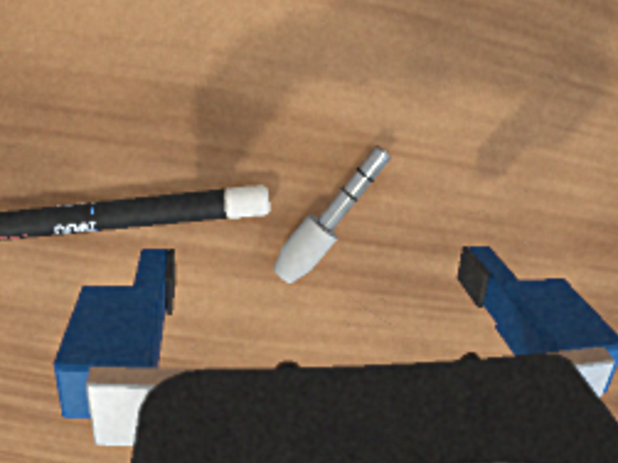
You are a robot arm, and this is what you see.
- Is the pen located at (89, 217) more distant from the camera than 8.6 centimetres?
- Yep.
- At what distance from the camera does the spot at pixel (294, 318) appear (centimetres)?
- 20.7 centimetres.
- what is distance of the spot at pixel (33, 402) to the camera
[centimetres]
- 20.6 centimetres.
